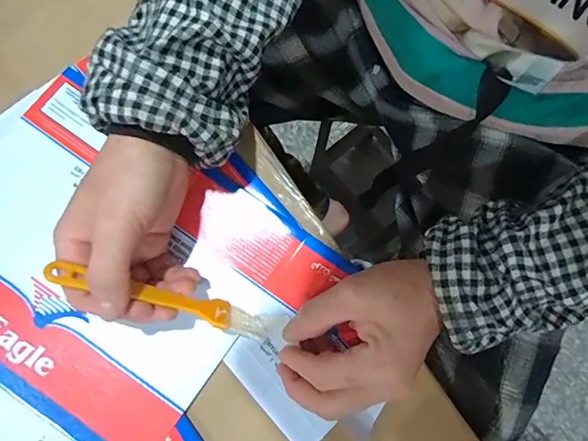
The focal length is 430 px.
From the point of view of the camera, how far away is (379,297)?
26.1 centimetres

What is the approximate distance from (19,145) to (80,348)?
0.523ft

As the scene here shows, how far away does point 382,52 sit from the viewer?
392 millimetres

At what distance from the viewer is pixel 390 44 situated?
38.5 cm

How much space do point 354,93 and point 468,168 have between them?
142 millimetres

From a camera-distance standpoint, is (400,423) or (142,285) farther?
(400,423)

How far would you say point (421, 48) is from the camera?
0.367 meters

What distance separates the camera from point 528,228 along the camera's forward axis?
25.8 centimetres

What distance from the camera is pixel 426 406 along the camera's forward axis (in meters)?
0.313

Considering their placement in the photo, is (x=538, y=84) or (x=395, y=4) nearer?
(x=538, y=84)

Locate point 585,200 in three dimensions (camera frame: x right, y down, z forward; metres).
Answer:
(0.183, -0.013, 0.266)

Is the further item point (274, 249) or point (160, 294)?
point (274, 249)

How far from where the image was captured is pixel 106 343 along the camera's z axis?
0.309 metres

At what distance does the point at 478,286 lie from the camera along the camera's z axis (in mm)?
259

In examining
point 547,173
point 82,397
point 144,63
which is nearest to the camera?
point 144,63

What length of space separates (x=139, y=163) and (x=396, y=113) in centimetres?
25.6

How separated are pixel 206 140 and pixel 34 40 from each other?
235 millimetres

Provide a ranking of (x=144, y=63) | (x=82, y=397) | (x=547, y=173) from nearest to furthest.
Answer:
(x=144, y=63)
(x=82, y=397)
(x=547, y=173)

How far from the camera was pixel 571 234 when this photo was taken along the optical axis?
258 millimetres

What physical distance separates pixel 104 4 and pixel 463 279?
15.31 inches

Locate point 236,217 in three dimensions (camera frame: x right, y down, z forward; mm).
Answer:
(-44, -2, 337)

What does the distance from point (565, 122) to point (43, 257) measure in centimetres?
41.4

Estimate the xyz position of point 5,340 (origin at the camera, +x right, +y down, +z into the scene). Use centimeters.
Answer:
(-19.4, 8.1, 30.1)
